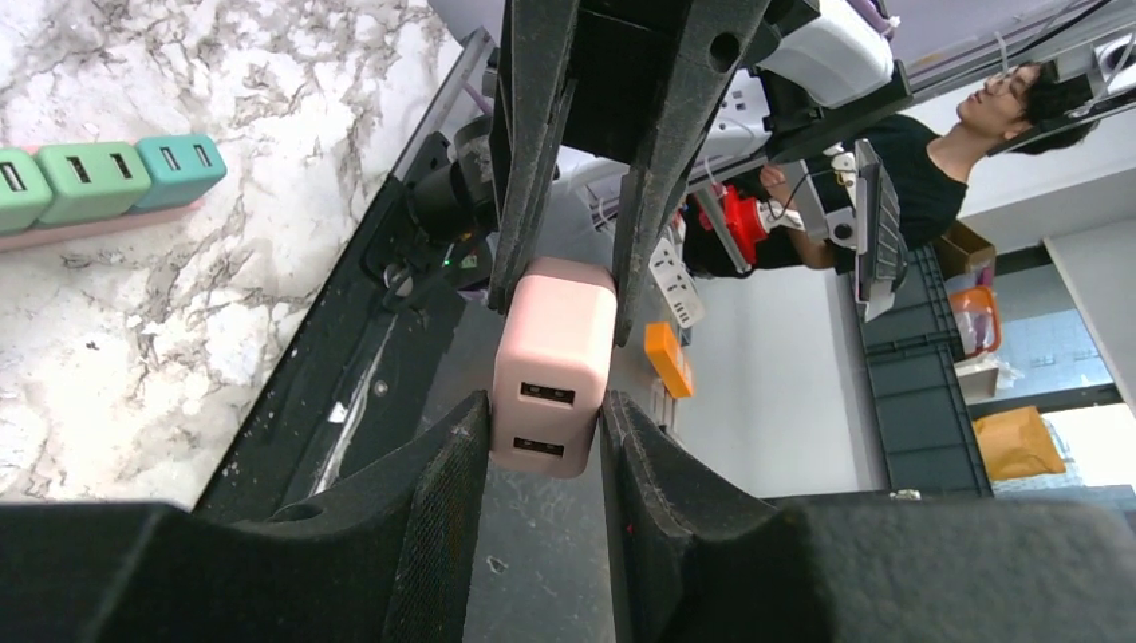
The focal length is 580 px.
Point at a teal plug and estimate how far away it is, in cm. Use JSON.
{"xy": [182, 161], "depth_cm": 30.4}
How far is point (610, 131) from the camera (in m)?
0.169
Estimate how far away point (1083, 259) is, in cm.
238.1
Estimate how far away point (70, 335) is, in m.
0.306
